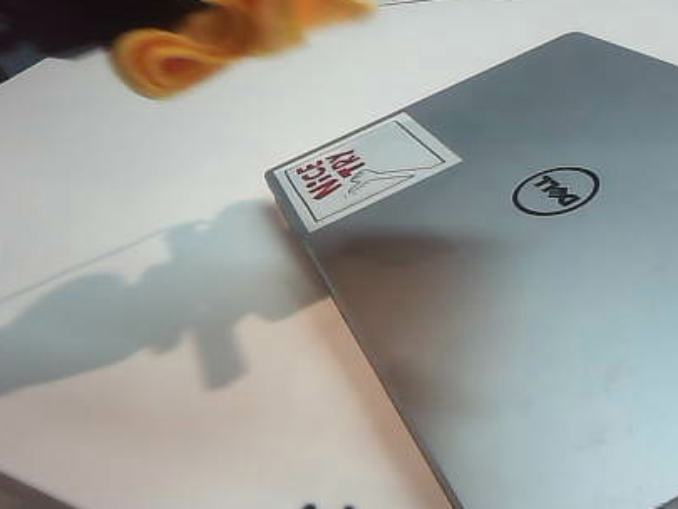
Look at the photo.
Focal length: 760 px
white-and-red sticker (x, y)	(367, 169)
